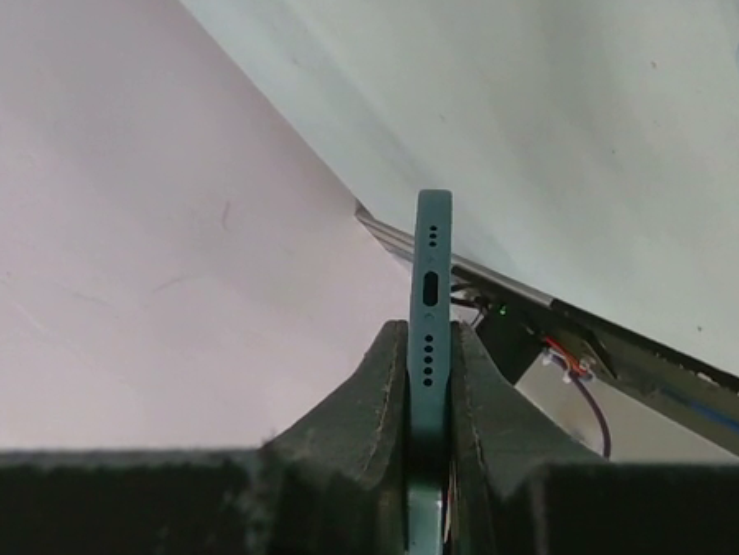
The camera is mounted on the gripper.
> How far away does the point at column 30, row 432 sit from the point where this was shot?
Around 71.8 cm.
> In terms of distance to the camera, which is greater: the point at column 265, row 145 or the point at column 596, row 373?
The point at column 265, row 145.
> Which is closer to the camera if you compare the point at column 486, row 74 and the point at column 649, row 387?
The point at column 486, row 74.
> From where this photo was taken, how far away is the point at column 18, row 223?
Around 65.6 cm.
